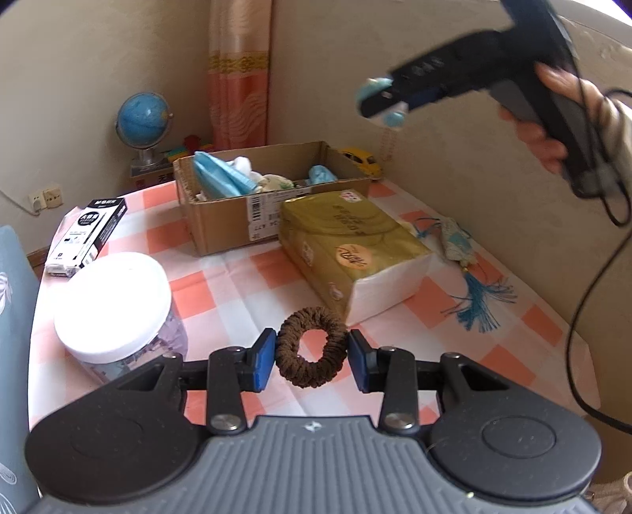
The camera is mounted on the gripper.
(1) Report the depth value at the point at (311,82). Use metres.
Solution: 0.627 m
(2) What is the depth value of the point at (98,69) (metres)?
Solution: 0.703 m
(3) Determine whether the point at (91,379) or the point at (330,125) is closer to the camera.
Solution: the point at (91,379)
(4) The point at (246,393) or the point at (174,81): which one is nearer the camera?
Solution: the point at (246,393)
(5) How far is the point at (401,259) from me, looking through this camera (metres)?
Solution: 0.246 m
